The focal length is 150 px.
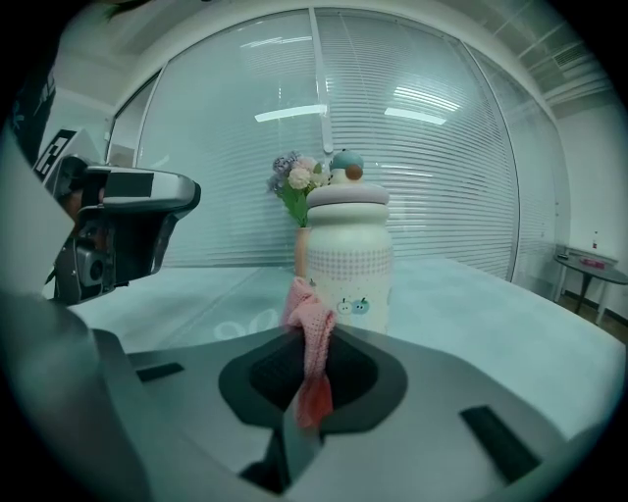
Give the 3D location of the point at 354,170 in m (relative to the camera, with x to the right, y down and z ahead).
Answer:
(0.028, -0.059, 0.098)

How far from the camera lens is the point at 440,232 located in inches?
18.28

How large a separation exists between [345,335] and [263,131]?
2.090 ft

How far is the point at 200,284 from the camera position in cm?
35.7

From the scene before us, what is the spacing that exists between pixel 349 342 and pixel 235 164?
62.9 centimetres

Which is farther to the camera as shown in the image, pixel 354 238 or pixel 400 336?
pixel 400 336

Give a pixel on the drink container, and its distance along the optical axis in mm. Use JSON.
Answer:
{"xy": [348, 264], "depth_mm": 94}

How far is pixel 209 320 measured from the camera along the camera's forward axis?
20.4 centimetres

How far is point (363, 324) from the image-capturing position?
0.365ft

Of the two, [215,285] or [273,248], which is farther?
[273,248]

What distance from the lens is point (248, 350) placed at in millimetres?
63

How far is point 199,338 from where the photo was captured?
160mm

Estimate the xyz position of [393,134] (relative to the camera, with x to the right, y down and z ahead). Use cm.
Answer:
(27.4, -41.5, 40.6)

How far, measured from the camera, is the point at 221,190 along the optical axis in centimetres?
48.3

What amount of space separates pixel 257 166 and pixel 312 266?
20.08 inches

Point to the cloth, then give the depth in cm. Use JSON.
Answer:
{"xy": [306, 314], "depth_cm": 9.6}

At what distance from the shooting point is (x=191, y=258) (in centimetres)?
54.5

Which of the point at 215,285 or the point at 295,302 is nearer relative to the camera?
the point at 295,302

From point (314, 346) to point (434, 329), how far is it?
0.185 meters
